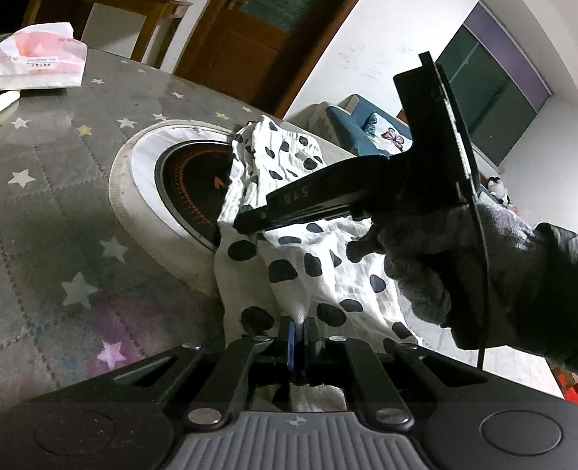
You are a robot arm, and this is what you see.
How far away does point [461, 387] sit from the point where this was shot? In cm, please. 6.1
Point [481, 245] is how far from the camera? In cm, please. 16.4
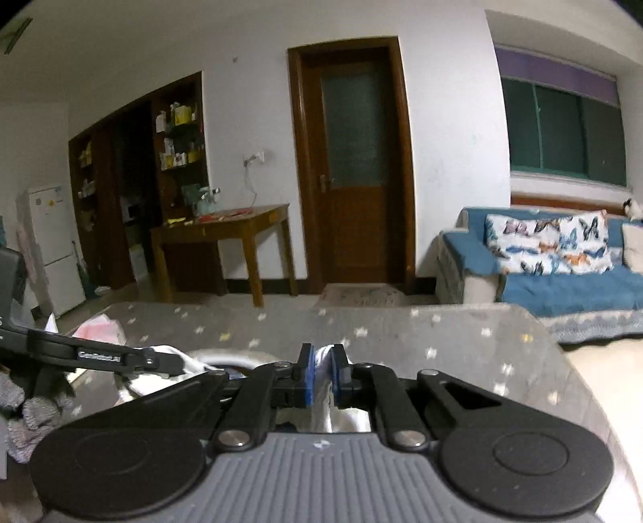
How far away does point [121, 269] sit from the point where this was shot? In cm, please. 306.7
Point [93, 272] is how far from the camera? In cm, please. 294.7
